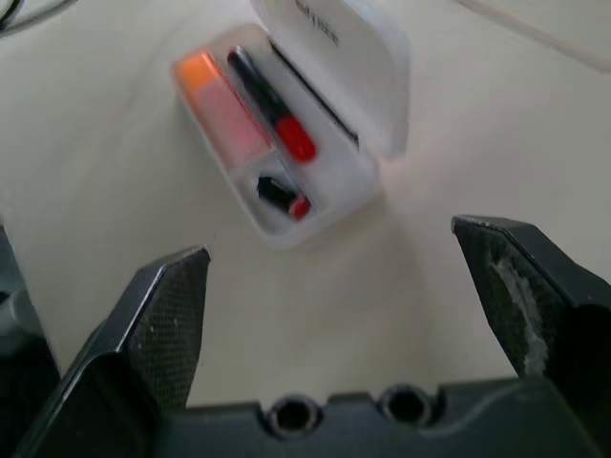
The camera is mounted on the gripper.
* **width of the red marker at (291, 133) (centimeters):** 1.6
